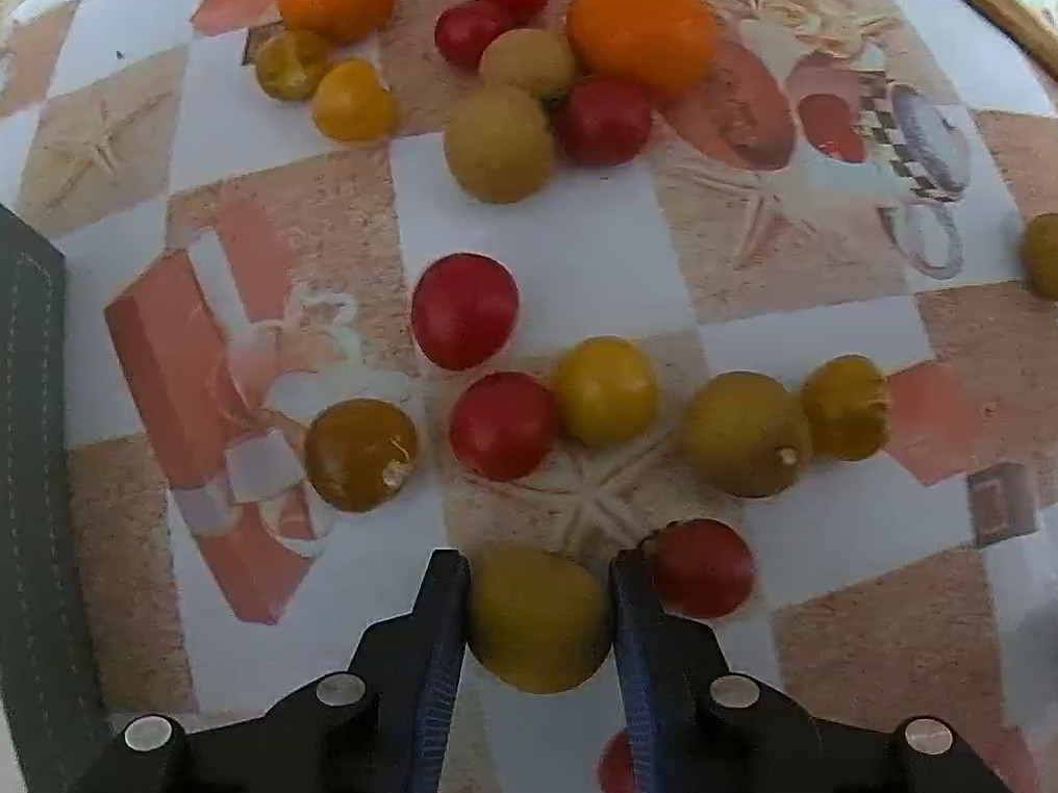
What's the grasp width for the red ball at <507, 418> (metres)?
I'd estimate 0.020 metres.
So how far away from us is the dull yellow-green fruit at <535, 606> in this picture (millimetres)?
The depth is 109 millimetres.
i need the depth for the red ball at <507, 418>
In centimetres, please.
Estimated at 12.1 centimetres.
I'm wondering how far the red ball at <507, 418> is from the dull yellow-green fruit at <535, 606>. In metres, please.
About 0.035 metres, straight-line.
